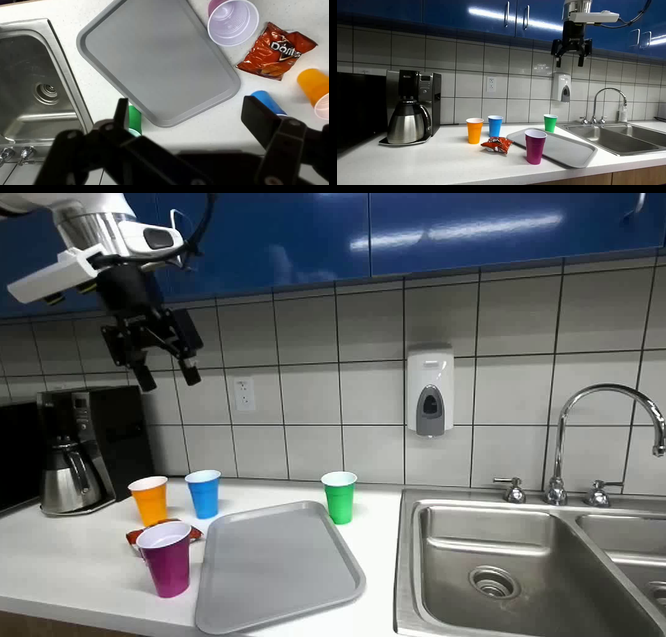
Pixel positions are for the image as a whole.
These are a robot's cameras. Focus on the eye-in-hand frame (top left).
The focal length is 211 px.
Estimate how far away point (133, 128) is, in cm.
61.4
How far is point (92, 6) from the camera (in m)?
0.518
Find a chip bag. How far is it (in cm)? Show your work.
Pixel: (278, 52)
Endpoints: (262, 76), (294, 31)
Size in the image = √((294 − 262)² + (76 − 31)²) = 55 px
Physical size ≈ 12.7 cm
Depth = focal length × physical size ÷ size in the image = 211 × 12.7 ÷ 55 = 48.7 cm
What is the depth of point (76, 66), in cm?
62.0
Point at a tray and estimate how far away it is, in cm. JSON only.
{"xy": [158, 52], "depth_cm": 57.0}
